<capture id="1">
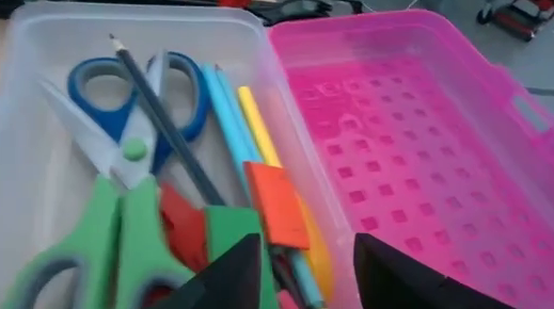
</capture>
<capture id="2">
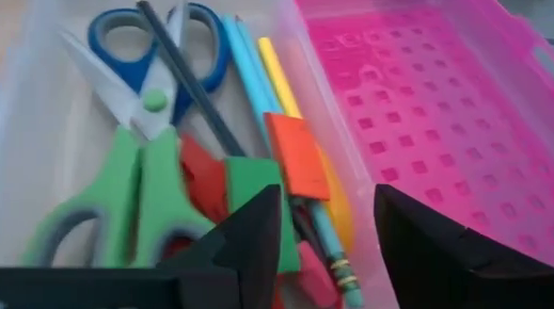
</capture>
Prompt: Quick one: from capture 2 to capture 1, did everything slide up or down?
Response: down

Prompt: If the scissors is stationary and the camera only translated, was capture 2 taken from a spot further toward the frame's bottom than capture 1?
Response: yes

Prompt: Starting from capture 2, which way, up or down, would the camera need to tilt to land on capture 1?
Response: up

